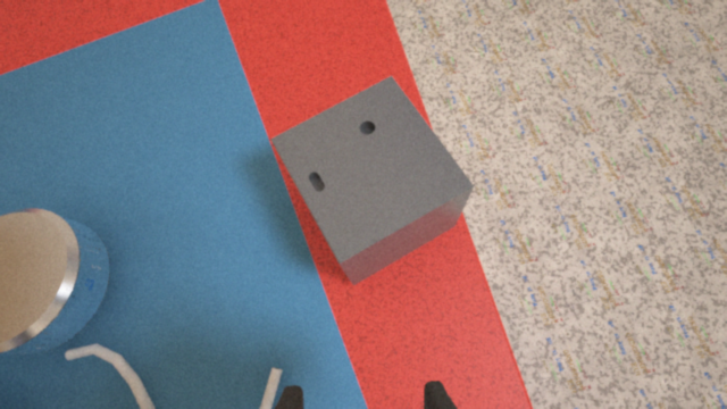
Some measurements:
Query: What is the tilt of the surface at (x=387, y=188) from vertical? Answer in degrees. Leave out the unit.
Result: 90
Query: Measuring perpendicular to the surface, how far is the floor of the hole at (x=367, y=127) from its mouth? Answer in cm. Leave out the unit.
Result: 0.7
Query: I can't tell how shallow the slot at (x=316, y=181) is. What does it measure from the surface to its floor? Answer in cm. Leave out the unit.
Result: 0.7
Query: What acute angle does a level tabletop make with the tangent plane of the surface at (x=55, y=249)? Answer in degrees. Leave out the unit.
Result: 0
